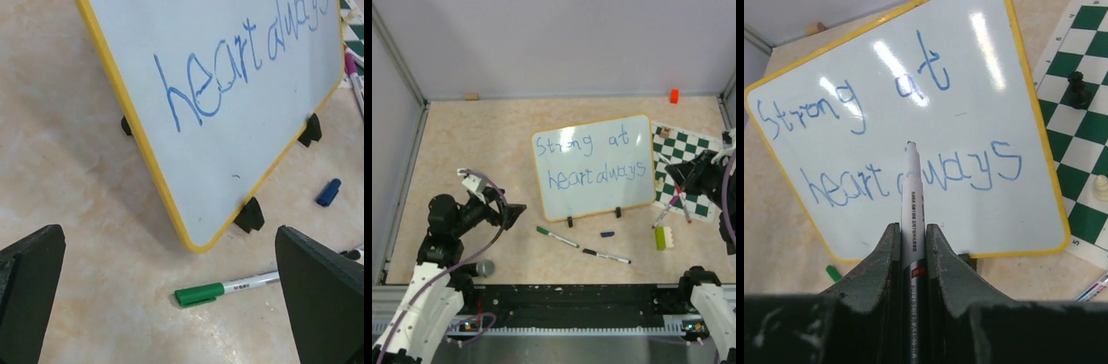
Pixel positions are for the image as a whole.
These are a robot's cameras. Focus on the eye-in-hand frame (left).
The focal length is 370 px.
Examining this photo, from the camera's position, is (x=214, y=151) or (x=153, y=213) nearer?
(x=214, y=151)

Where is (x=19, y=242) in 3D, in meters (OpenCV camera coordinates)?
(-0.053, 0.020, 0.116)

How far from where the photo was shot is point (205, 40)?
0.894 ft

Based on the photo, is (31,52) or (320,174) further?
(320,174)

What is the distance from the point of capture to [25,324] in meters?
0.108

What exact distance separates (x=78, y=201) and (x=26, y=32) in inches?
8.48

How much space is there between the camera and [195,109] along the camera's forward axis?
0.273 m

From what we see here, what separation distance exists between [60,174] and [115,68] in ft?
0.476

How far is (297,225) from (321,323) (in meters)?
0.286

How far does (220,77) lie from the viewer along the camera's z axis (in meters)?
0.291

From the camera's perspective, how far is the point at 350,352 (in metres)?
0.084

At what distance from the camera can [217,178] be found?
30.5cm

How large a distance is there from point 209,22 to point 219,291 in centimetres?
21.1

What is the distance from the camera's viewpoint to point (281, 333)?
1.025 feet

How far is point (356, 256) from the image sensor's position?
1.199 feet

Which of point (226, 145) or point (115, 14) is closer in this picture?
point (115, 14)

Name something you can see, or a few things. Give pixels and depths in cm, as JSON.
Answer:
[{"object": "blue cap", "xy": [328, 191], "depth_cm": 40.1}, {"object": "green-capped marker", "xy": [225, 288], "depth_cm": 30.7}]

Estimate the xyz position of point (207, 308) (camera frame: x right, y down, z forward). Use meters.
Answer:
(0.021, 0.105, 0.304)
